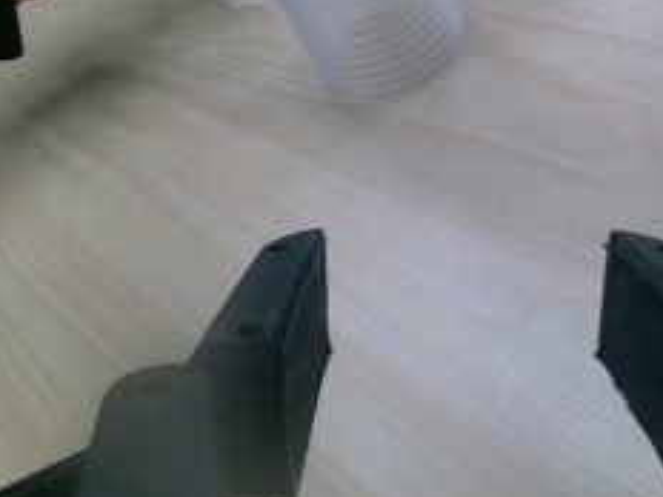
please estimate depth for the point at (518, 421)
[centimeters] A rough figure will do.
around 16 centimeters
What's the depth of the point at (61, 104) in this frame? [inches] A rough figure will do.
around 15 inches
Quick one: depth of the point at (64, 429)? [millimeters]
around 230 millimeters
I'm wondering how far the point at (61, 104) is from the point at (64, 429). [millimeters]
around 220 millimeters
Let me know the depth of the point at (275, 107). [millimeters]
around 288 millimeters
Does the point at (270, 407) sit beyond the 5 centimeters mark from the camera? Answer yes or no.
yes
